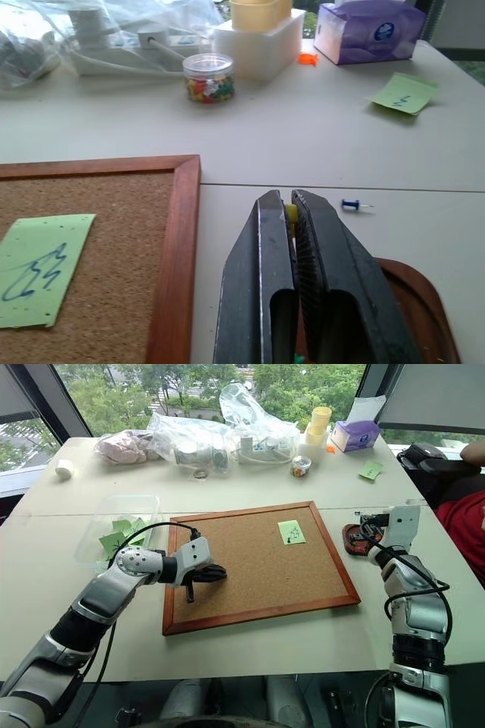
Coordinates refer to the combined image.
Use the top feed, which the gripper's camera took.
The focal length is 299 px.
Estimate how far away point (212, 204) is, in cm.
21.8
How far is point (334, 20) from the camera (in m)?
0.425
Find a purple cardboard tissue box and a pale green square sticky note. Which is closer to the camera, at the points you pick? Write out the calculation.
Purple cardboard tissue box: at (369, 30), depth ≈ 41.8 cm
Pale green square sticky note: at (42, 266), depth ≈ 17.4 cm
Compare the depths: 17.4 < 41.8
Closer to the camera: pale green square sticky note
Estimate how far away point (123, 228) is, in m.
0.197
